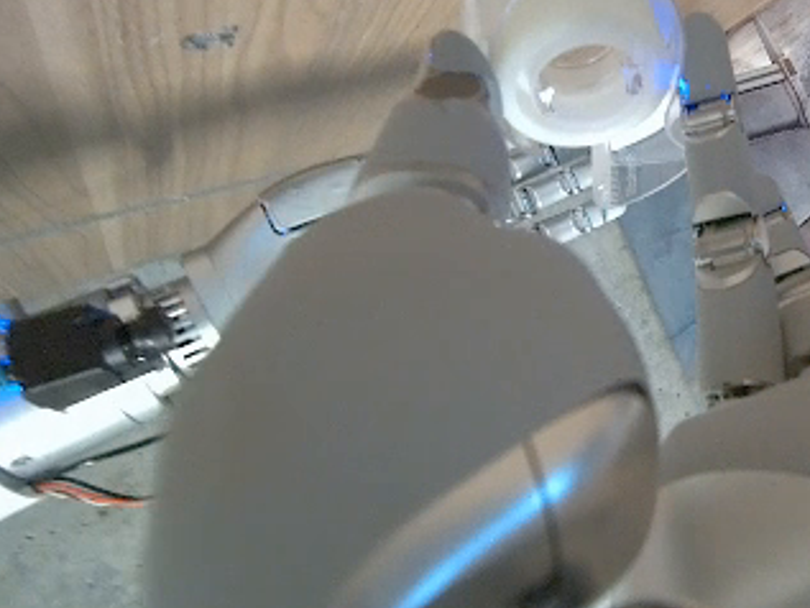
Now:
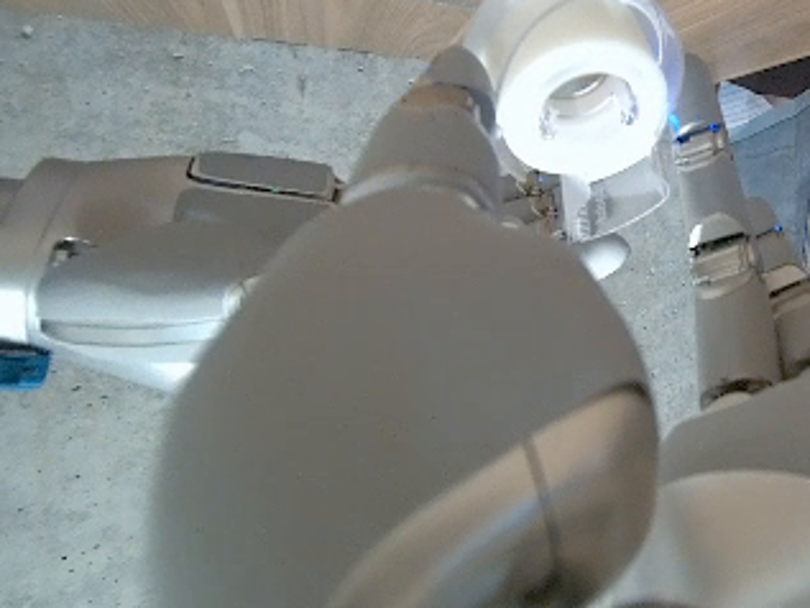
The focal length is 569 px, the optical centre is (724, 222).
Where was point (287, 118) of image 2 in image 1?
hidden
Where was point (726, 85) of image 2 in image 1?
hidden
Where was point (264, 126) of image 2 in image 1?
hidden
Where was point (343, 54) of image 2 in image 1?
hidden
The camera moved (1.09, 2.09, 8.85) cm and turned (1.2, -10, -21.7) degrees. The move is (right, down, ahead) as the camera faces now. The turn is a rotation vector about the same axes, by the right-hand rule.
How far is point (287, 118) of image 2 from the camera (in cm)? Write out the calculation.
Same point in image 1: hidden, so can't triangulate
Estimated depth ≈ 57.5 cm
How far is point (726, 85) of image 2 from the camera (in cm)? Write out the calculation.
Same point in image 1: hidden, so can't triangulate
Estimated depth ≈ 78.9 cm
